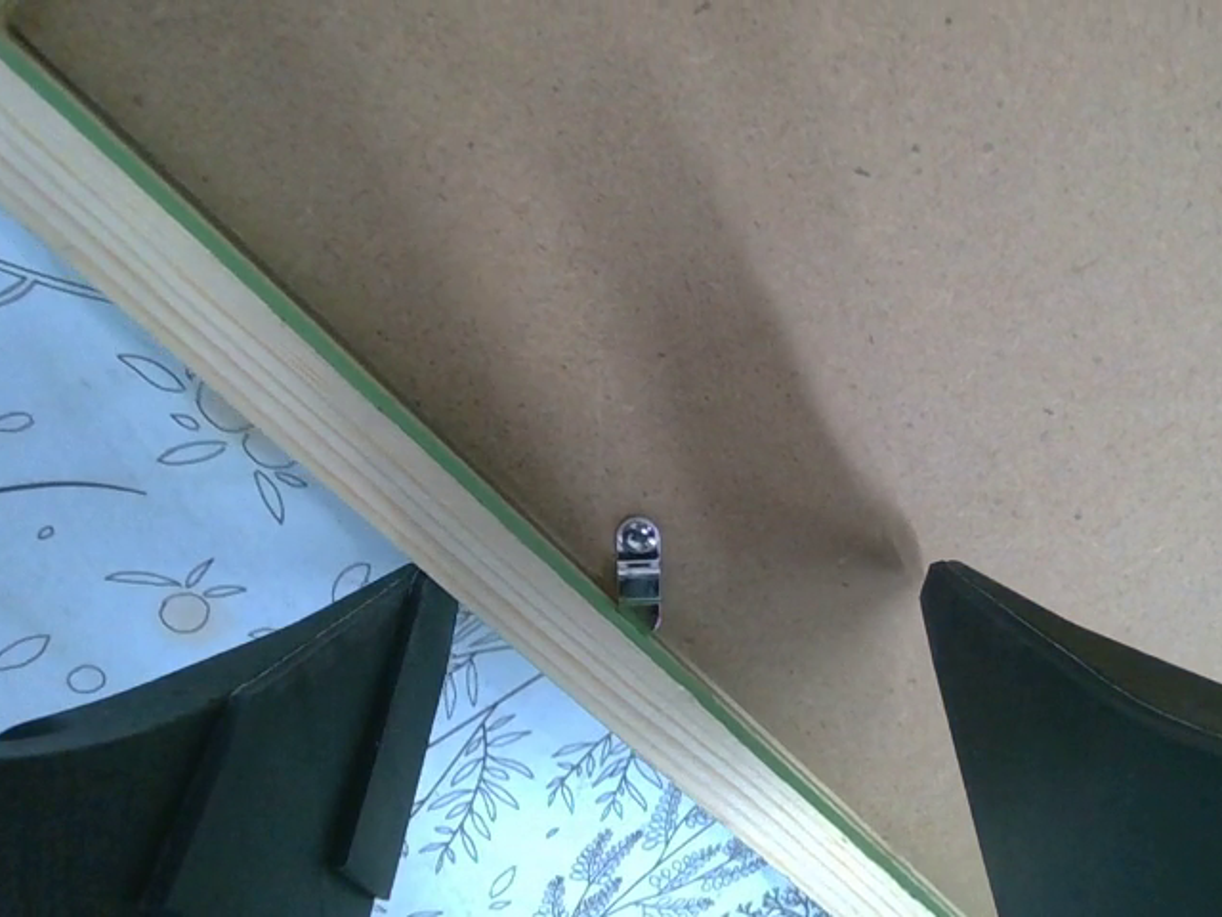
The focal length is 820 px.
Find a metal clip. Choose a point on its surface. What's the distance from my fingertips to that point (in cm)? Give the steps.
Where the fingertips would meet: pixel (688, 571), depth ~ 14.9 cm
Metal clip: pixel (638, 545), depth ~ 14.8 cm
Ahead = object depth - fingertip depth = 14.8 - 14.9 = -0.1 cm
Right of the fingertips ~ -0.9 cm
Down from the fingertips ~ -0.5 cm
Total distance = sqrt(ahead**2 + right**2 + down**2) = sqrt((-0.1)**2 + (-0.9)**2 + (-0.5)**2) = 1.0 cm
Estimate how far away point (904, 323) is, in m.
0.14
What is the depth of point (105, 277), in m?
0.12
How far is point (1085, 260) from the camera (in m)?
0.14
